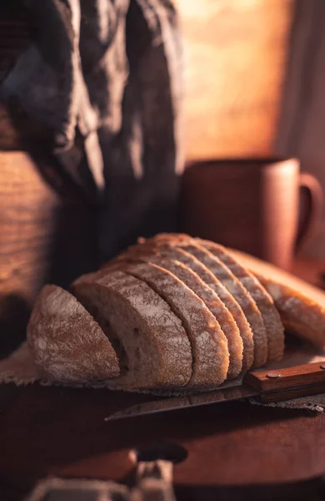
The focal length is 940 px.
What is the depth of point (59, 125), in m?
0.79
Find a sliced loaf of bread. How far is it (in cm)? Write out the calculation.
Position in the image: (212, 284)
Edges: (147, 240), (252, 341)
Size in pixels = √((252 - 147)² + (341 - 240)²) = 146 px
Physical size ≈ 11.5 cm
Distance from the camera = focal length × physical size / size in pixels = 940 × 11.5 / 146 = 74.0 cm
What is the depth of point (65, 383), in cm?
72.3
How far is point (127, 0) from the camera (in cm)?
84.0
